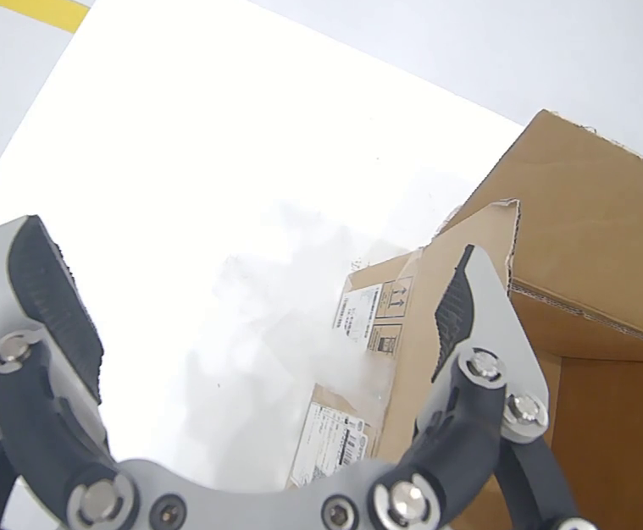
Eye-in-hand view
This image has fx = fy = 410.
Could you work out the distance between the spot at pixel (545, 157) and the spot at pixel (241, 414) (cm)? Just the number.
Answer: 34.6
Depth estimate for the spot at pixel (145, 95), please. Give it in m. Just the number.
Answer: 0.423
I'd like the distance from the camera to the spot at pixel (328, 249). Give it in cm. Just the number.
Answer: 47.4
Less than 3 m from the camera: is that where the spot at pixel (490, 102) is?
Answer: yes
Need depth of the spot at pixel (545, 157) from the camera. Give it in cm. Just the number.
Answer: 27.1
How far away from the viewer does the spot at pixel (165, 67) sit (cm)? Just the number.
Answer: 43.6
